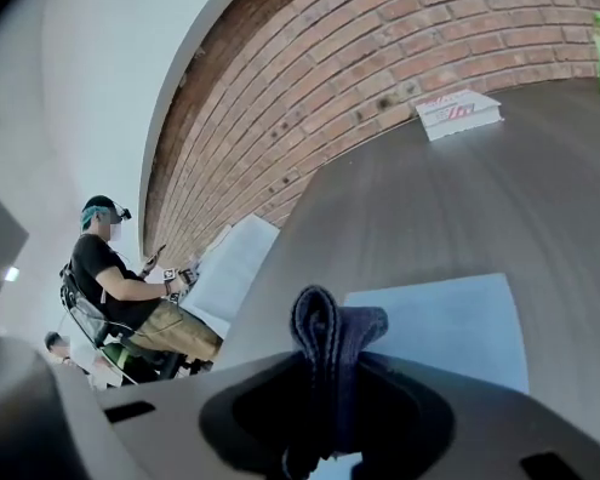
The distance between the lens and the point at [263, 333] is 25.5 cm.
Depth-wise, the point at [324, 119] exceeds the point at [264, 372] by 51.6 cm.
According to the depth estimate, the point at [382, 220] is 24.8 cm from the camera.
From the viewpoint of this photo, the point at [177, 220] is 149.1 cm away.
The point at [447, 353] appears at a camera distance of 8.7 cm.
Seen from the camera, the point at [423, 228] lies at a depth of 18.5 cm.
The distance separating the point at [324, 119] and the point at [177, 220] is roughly 147.5 cm.
